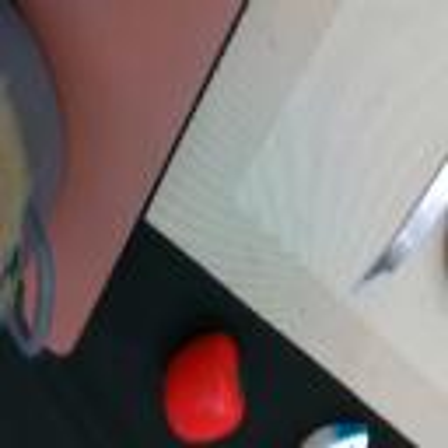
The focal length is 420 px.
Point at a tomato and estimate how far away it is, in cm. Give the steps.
Pixel: (204, 383)
Endpoints: (166, 386), (243, 386)
Apparent size = 243 - 166 = 77 px
True size ≈ 5.7 cm
Depth = focal length * true size / apparent size = 420 * 5.7 / 77 = 31.1 cm
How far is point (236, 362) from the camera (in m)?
0.319
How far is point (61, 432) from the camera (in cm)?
36.4
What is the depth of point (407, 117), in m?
0.280
